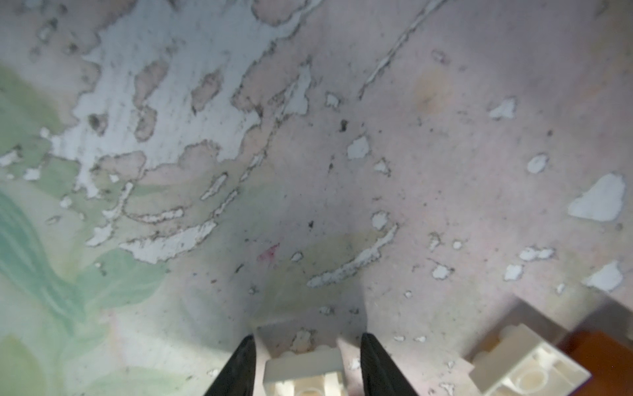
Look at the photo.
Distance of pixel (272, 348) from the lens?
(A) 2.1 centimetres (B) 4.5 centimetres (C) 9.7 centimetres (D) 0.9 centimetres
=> C
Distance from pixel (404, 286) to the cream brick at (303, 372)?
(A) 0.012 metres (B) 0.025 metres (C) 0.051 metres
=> C
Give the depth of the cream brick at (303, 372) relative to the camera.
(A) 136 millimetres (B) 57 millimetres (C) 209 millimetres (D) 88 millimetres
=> D
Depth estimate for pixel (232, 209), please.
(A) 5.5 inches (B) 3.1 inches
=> B
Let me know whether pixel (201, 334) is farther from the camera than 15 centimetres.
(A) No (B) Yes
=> A
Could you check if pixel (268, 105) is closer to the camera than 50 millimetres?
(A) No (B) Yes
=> A
